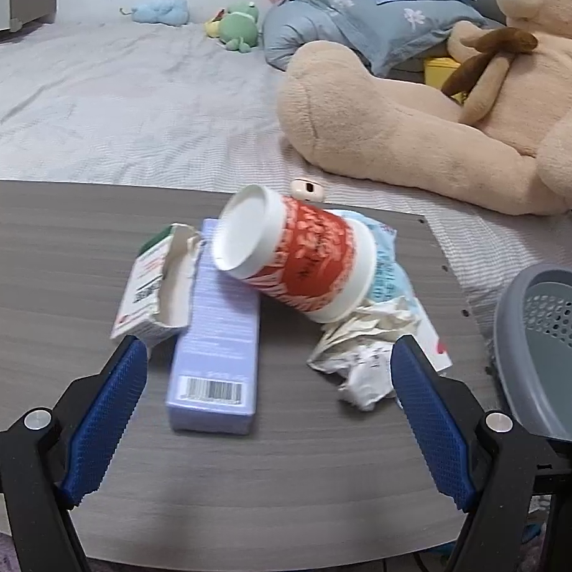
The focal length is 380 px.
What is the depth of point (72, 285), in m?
0.253
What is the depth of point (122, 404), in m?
0.092
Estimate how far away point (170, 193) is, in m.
0.350
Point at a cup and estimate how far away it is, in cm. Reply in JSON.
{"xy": [303, 255], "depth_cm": 20.3}
